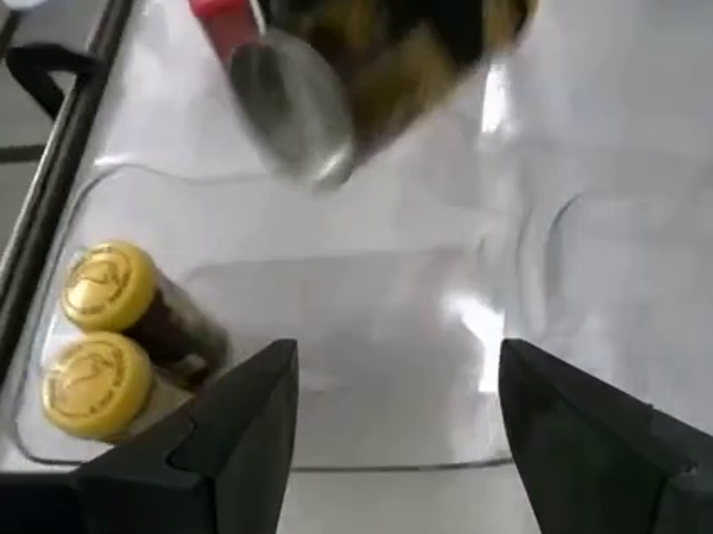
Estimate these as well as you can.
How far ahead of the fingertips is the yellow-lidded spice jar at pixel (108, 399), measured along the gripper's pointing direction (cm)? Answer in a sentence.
The yellow-lidded spice jar at pixel (108, 399) lies ahead of the gripper tips, along the gripper axis, by 11.1 cm.
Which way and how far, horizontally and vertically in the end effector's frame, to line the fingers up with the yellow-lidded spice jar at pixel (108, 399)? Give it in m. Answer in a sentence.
In the end effector's frame, pointing the fingers straight at the yellow-lidded spice jar at pixel (108, 399) calls for a shift of 0.120 m left and 0.081 m down.
